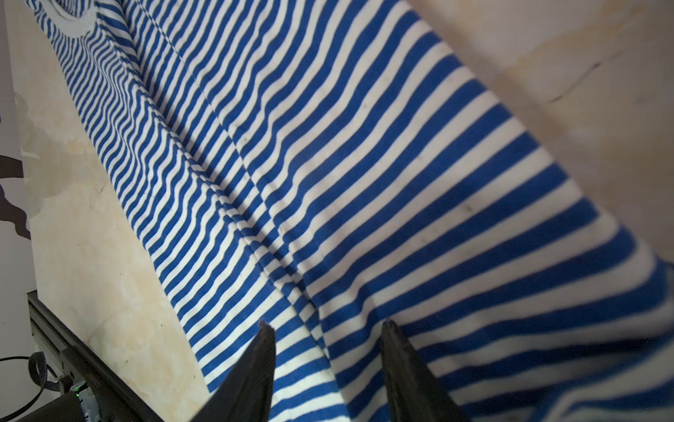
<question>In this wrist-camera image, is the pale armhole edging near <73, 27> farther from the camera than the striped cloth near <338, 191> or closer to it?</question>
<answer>Farther</answer>
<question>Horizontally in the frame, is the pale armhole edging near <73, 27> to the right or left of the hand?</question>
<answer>Left</answer>
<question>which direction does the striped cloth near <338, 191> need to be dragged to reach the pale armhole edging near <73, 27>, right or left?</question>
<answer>Left</answer>
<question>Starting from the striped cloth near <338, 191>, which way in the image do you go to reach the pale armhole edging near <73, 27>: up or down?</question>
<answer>Up</answer>
